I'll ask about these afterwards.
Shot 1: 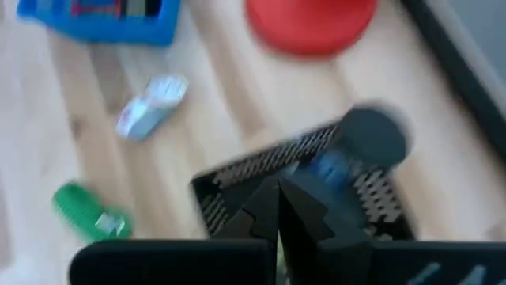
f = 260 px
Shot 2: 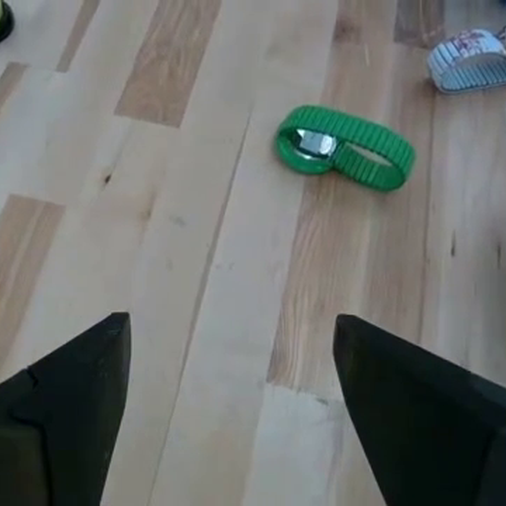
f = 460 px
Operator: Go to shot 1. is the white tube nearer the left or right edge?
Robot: left
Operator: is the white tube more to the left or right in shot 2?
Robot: right
